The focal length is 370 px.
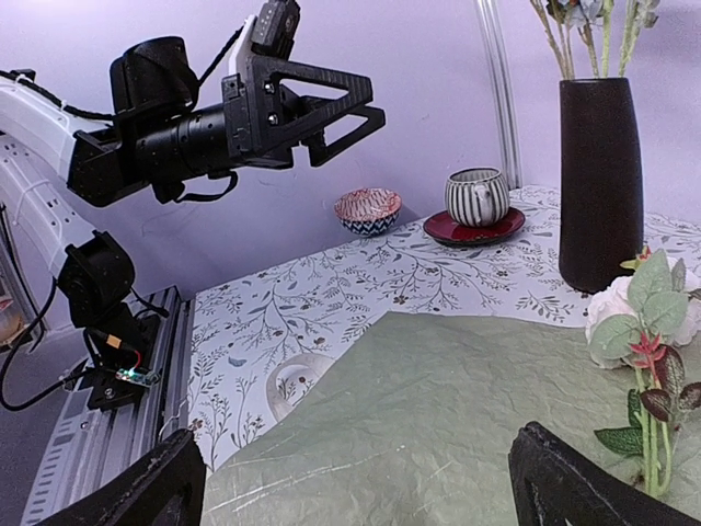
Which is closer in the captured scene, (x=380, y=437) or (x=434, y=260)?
(x=380, y=437)

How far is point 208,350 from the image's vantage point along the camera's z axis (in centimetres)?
39.7

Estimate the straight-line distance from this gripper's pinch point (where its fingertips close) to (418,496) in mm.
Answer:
123

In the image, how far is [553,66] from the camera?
1.856ft

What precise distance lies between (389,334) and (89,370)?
0.385 metres

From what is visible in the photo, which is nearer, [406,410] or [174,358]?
[406,410]

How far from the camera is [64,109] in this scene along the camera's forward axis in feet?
0.917

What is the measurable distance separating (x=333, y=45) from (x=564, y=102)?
0.432 meters

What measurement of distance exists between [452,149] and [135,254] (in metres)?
0.637

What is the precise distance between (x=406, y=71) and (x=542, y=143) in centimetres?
31.2

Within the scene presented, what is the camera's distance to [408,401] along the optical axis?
255mm

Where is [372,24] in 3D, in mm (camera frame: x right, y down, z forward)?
(38, -432, 589)

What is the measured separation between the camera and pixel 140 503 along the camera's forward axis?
0.203 ft

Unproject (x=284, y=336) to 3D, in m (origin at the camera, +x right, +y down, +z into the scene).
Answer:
(-0.073, 0.082, 0.393)

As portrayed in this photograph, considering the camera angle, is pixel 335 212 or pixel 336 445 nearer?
pixel 336 445

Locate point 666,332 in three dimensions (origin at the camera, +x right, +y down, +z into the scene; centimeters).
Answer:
(21.6, 4.9, 18.9)

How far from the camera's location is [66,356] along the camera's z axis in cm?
43.3

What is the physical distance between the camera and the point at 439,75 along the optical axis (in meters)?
0.661

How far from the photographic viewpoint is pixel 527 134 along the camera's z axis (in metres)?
0.703

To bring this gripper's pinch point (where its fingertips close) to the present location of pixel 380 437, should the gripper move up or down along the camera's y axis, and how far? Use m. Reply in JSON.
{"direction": "down", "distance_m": 0.063}

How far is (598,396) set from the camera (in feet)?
0.702

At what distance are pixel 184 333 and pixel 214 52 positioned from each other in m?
0.443

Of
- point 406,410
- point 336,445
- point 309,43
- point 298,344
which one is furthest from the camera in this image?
point 309,43

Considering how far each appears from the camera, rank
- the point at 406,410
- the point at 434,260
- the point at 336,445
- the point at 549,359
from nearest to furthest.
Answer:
the point at 336,445
the point at 406,410
the point at 549,359
the point at 434,260

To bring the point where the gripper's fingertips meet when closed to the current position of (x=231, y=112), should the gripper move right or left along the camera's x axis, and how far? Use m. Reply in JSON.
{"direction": "left", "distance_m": 0.078}

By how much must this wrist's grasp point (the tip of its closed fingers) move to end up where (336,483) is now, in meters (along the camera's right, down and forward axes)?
(-0.010, 0.079, 0.100)

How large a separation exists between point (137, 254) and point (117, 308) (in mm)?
236
